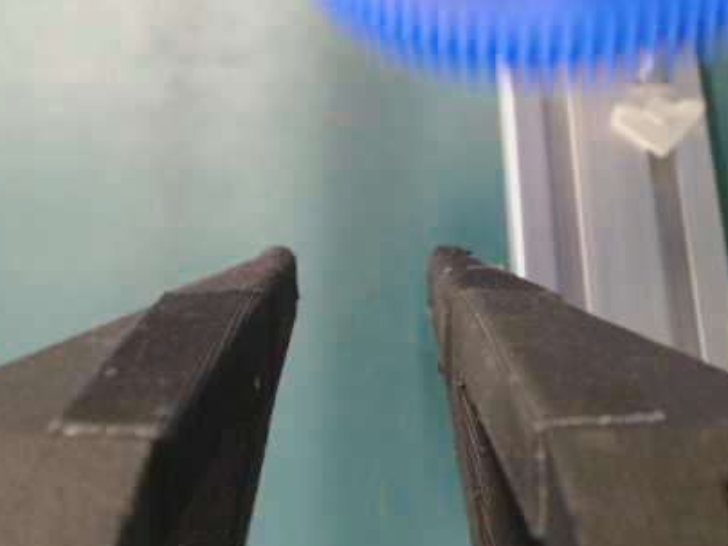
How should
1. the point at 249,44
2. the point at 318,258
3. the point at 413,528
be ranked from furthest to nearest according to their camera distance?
the point at 249,44 > the point at 318,258 > the point at 413,528

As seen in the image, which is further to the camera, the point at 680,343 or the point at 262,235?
the point at 262,235

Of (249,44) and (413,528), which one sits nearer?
(413,528)

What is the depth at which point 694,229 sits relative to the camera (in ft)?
1.11

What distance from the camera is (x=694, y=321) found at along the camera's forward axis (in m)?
0.33

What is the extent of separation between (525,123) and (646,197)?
0.04 meters

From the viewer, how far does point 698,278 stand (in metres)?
0.33

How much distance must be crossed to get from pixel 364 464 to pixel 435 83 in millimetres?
131

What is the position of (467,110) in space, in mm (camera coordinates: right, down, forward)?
(34, -53, 384)

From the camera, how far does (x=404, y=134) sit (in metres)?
0.38

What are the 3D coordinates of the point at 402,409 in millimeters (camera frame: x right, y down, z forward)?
(11, 40, 344)

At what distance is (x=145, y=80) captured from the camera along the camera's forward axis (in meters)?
0.40

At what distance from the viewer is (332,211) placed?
37.2 cm

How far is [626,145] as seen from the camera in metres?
0.35

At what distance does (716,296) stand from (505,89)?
0.304 feet

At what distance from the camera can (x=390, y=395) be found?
1.134ft

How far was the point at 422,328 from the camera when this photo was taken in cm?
35.4

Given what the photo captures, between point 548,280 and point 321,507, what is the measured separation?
0.09 meters

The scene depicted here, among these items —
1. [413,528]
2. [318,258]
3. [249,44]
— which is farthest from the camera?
[249,44]

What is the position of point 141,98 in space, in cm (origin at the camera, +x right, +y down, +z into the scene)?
(-7.5, -5.9, 39.5)

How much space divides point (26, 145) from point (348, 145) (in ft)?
0.35

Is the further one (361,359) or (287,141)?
(287,141)
